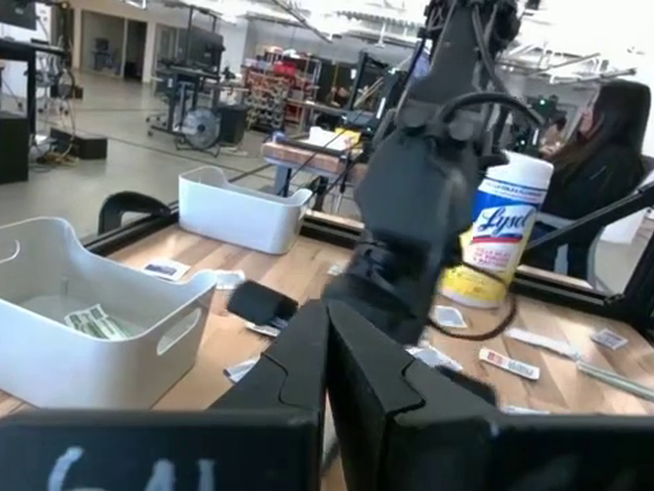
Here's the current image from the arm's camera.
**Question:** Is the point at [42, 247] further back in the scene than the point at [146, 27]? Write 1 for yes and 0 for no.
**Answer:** 0

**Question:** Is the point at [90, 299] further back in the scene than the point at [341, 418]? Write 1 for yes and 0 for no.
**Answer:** 1

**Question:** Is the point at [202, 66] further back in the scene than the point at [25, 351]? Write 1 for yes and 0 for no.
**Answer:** 1

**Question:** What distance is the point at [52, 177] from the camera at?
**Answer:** approx. 3306 millimetres

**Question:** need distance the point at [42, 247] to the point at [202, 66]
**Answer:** approx. 4585 millimetres

